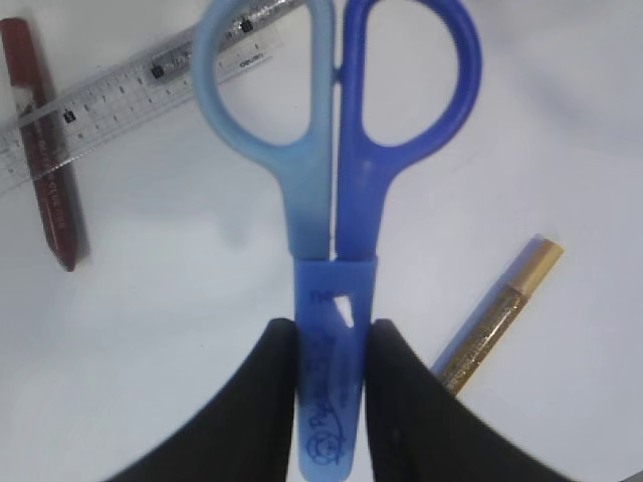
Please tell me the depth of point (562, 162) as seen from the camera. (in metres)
The depth is 0.266 m.
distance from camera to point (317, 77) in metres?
About 0.091 m from the camera.
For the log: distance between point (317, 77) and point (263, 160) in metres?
0.019 m or so.
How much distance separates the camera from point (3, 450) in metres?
About 0.284 m from the camera.
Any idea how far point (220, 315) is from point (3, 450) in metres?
Best guess: 0.148 m.
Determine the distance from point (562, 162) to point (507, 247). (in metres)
Somewhere around 0.053 m.
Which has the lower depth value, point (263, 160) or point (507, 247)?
Point (263, 160) sits closer.
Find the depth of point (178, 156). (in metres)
I'd estimate 0.265 m.
